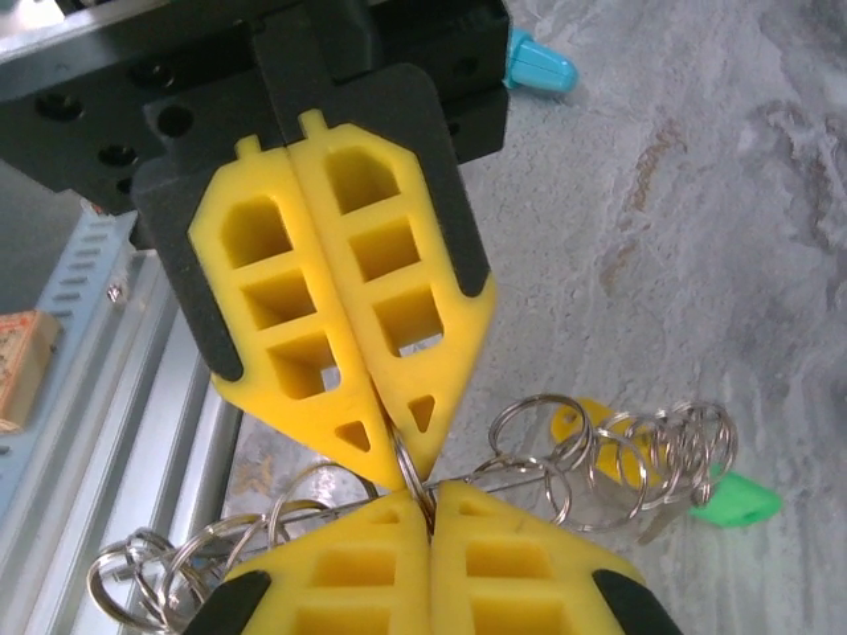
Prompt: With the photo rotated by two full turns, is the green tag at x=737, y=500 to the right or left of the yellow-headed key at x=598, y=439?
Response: right

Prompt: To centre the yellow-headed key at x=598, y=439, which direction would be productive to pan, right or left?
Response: right

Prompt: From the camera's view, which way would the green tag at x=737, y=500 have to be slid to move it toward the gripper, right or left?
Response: left

